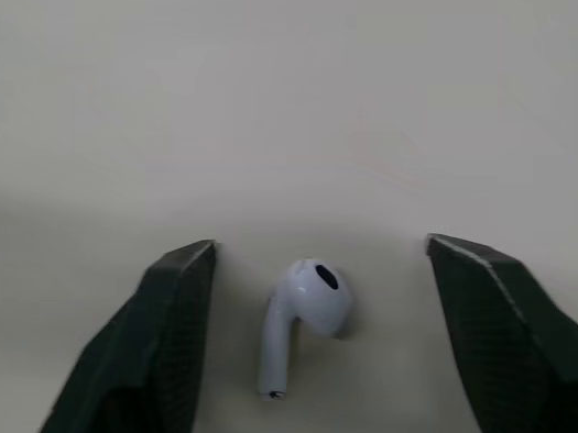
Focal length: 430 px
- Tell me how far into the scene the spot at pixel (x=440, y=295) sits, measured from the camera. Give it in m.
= 0.092
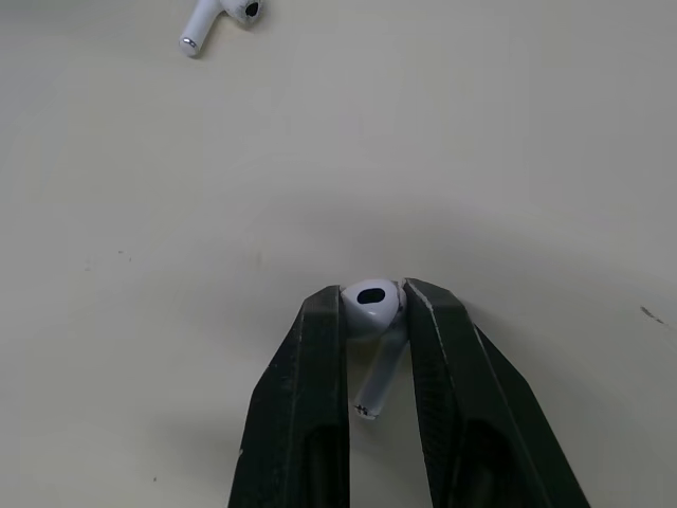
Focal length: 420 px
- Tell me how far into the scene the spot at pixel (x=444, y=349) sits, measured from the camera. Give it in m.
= 0.069
